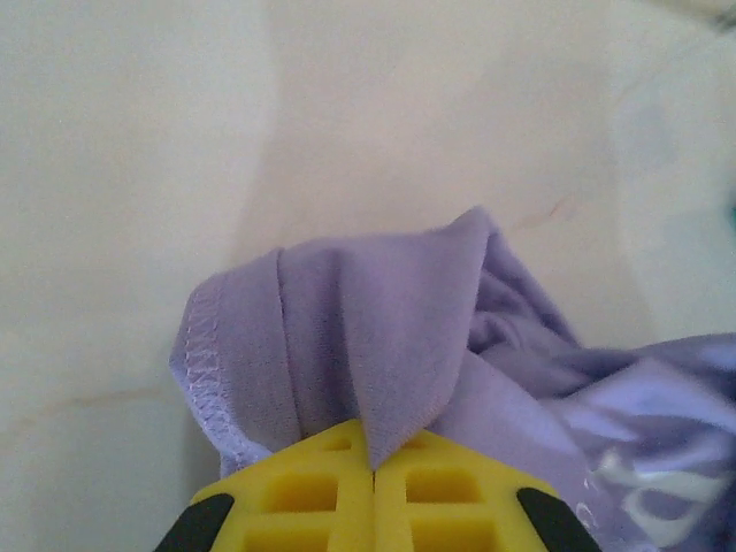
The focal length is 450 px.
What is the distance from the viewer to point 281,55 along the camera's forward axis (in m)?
0.221

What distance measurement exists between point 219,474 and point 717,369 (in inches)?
6.79

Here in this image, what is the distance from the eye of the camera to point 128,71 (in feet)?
0.602

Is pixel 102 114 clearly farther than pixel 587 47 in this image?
No

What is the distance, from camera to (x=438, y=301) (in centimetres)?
10.0

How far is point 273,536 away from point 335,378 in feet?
0.152

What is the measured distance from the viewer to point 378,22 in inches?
10.15

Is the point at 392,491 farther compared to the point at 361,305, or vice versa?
the point at 361,305

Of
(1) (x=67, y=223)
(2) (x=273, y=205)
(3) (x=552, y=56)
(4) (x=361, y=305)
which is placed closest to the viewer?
(4) (x=361, y=305)

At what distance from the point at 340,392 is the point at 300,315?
0.021m

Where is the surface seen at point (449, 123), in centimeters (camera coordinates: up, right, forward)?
(8.9, 4.7, 26.5)

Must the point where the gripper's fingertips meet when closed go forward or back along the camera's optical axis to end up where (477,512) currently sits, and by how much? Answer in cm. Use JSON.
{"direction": "back", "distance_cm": 3.4}

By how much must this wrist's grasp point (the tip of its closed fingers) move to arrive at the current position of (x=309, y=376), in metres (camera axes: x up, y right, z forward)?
(0.011, -0.015, 0.012)

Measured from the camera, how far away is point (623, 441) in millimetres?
135

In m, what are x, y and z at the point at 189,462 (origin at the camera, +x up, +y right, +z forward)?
(-0.067, -0.064, 0.159)

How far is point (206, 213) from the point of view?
184 millimetres

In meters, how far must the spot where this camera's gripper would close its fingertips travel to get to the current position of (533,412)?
0.045

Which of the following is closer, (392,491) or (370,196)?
(392,491)

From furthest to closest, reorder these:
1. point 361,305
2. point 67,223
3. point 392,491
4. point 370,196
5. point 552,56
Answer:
point 552,56, point 370,196, point 67,223, point 361,305, point 392,491

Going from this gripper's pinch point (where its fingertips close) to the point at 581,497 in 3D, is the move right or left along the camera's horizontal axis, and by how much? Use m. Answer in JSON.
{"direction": "right", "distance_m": 0.056}

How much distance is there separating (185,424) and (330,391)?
0.086m

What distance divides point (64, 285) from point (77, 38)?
0.100 m

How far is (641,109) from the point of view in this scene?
381mm

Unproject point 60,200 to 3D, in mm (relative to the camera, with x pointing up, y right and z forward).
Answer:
(27, -111, 161)

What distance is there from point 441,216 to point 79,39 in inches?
7.02

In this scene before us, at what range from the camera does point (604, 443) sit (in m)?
0.133

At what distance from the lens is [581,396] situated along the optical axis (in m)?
0.132
